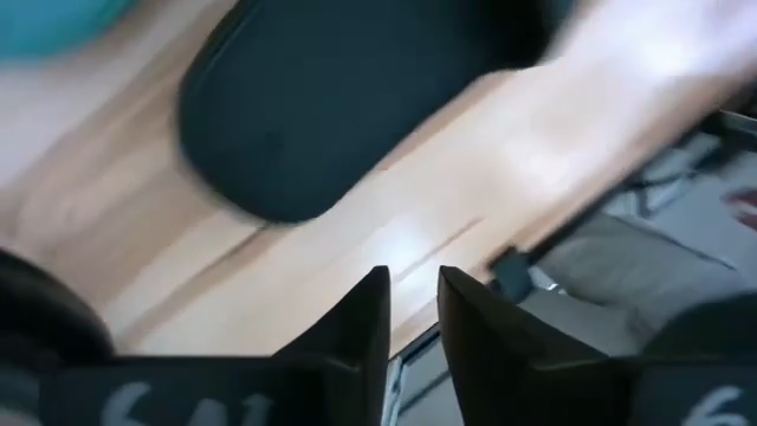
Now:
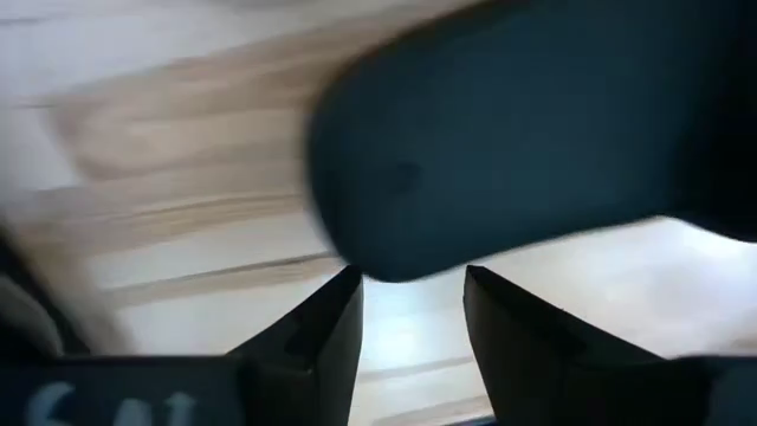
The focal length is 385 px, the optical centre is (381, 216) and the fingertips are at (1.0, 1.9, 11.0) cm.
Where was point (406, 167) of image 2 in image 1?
[271, 135]
